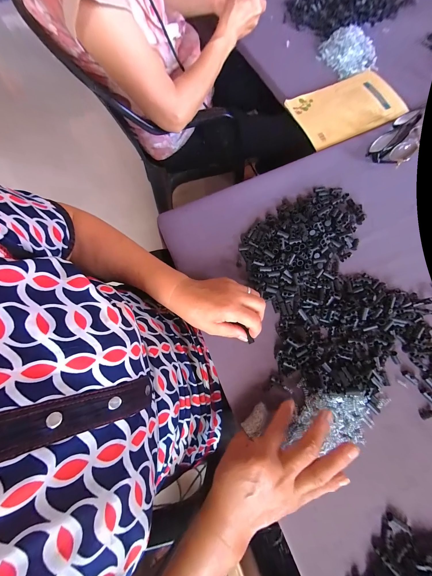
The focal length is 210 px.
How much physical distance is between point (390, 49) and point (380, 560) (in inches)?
38.06

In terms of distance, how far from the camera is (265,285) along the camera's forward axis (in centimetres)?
33.2

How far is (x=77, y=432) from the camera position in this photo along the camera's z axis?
16.4 cm

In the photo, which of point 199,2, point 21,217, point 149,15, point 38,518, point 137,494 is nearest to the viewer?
point 38,518

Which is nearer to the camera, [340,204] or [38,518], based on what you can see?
[38,518]

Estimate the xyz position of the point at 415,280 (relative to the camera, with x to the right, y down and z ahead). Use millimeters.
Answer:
(314, -13, 337)

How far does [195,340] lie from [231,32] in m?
0.67

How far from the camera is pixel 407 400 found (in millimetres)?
290

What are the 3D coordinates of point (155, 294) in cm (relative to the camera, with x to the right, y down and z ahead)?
(-8.5, 0.9, 29.5)

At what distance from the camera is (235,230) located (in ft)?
1.20

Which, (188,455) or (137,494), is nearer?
(137,494)

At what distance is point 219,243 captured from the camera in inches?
14.23

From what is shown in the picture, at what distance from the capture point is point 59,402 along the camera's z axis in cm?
16.3

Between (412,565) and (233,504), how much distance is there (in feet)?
0.72

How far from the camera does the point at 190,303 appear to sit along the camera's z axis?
27.9cm

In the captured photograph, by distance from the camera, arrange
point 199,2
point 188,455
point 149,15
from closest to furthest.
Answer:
point 188,455
point 149,15
point 199,2

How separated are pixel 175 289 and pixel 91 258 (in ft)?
0.46

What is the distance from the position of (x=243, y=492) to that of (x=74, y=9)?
0.66 m

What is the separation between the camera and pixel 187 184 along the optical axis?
28.74 inches

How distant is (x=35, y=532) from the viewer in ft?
0.43

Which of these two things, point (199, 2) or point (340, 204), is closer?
point (340, 204)

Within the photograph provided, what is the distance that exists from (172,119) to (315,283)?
0.45 m

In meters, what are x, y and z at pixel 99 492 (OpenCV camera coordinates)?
(-0.088, 0.154, 0.158)
